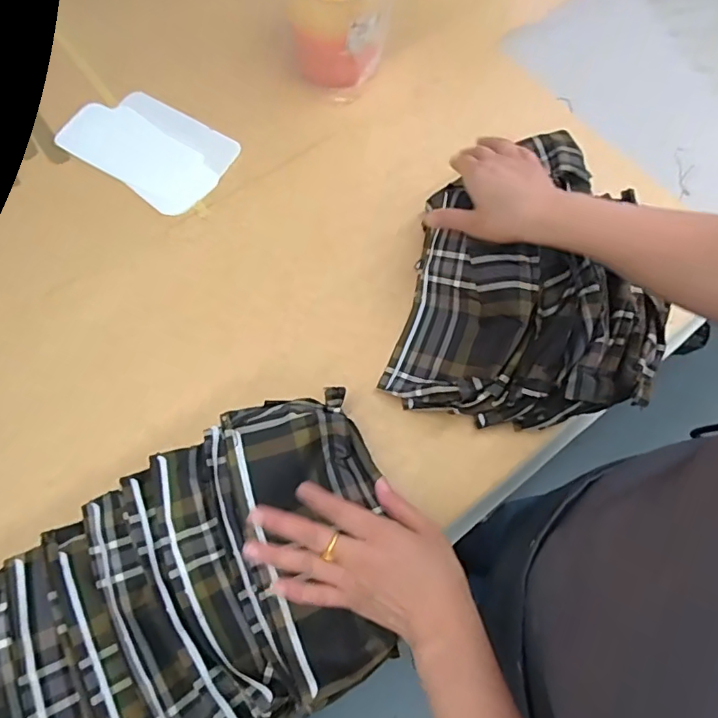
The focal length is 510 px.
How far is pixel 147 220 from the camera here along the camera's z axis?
605 mm

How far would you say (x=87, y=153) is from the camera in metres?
0.628

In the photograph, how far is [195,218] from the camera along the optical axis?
599mm

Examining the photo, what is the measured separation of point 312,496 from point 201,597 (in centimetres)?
13.0

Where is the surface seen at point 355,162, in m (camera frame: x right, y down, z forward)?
(-0.004, -0.246, 0.633)

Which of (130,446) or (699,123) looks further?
(699,123)

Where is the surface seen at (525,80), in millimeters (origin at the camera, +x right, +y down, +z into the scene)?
(226, -379, 689)

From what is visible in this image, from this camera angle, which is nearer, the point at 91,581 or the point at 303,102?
the point at 91,581

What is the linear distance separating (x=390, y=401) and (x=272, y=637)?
0.237 metres

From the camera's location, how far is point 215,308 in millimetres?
558

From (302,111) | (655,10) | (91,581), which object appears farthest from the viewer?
(655,10)

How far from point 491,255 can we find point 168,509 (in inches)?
14.48

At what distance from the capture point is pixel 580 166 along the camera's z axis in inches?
22.87

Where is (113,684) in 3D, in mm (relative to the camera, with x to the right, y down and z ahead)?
(-194, 257, 401)

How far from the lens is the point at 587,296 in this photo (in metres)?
0.478

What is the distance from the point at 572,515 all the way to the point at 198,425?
355 mm

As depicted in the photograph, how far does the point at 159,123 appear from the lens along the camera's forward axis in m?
0.649

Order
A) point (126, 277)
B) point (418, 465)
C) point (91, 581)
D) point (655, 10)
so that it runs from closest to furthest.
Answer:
point (91, 581) < point (418, 465) < point (126, 277) < point (655, 10)

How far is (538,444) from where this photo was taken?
0.515m

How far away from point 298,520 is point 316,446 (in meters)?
0.082

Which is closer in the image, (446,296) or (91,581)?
(91,581)

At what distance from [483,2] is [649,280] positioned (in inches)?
23.84

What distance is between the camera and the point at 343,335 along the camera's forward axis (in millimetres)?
551
